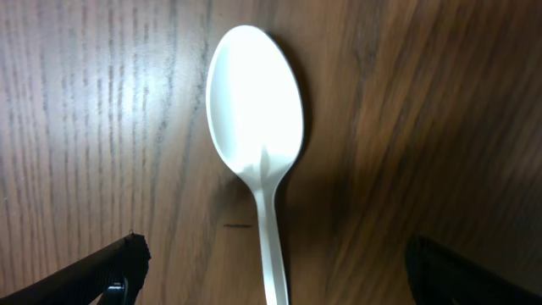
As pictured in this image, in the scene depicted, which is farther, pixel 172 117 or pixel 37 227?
pixel 37 227

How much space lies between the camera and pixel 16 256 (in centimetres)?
15.1

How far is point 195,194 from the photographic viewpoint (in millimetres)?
133

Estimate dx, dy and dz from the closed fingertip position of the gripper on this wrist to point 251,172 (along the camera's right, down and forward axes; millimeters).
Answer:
(-9, -25, 28)

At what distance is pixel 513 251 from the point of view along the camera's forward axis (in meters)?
0.134

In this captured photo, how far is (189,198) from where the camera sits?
134 millimetres

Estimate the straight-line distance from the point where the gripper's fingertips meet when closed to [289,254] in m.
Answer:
0.051

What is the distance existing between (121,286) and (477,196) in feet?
0.490

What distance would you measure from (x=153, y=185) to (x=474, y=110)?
0.148 meters

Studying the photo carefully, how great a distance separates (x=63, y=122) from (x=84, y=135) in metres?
0.011

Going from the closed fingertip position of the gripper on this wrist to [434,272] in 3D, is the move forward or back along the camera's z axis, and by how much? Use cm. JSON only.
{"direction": "back", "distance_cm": 1.9}

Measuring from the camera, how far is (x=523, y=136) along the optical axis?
0.118m

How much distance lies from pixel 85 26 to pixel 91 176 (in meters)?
0.068

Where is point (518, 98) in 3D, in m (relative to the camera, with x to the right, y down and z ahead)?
(0.102, -0.023, 0.113)

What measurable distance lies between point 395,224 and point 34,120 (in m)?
0.178

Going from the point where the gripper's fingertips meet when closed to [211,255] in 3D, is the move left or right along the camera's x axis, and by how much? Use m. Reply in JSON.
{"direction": "left", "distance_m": 0.031}

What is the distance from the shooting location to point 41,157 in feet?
0.434

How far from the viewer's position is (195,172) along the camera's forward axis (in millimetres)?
130

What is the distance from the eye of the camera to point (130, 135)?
127 mm

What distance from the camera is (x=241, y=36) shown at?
0.103 meters

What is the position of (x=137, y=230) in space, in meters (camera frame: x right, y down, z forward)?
(-0.070, 0.040, 0.141)

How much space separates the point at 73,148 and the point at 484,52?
0.608 feet

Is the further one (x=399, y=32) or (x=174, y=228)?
(x=174, y=228)

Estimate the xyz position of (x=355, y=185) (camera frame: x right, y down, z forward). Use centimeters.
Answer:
(3.8, 1.5, 12.8)
